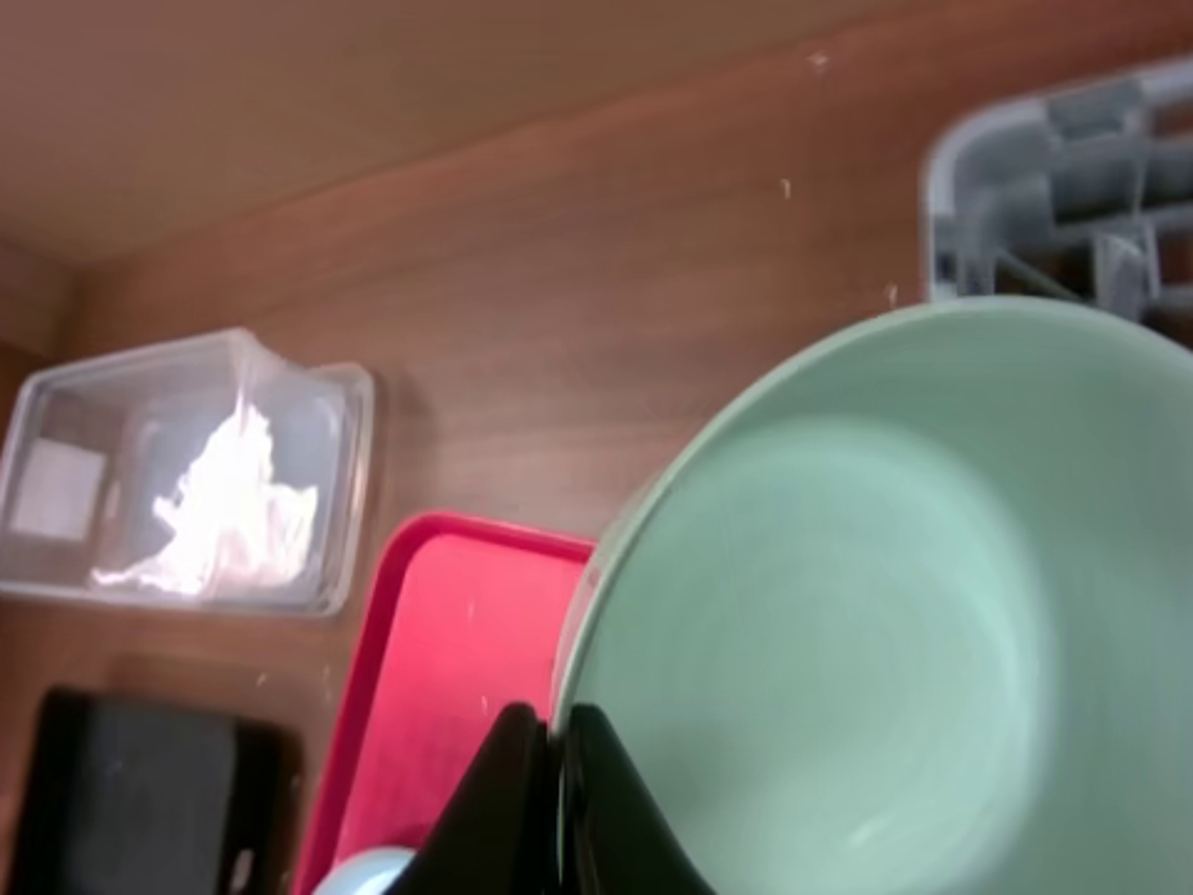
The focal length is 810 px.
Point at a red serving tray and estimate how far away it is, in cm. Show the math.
Position in the image: (473, 585)
Endpoints: (405, 844), (494, 523)
Size in pixels = sqrt((494 - 405)**2 + (844 - 523)**2) = 333 px
Physical size ~ 20.1 cm
Depth = focal length * physical size / size in pixels = 810 * 20.1 / 333 = 48.9 cm
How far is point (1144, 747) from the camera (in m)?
0.114
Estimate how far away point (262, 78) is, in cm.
56.4
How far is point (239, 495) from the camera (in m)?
0.625
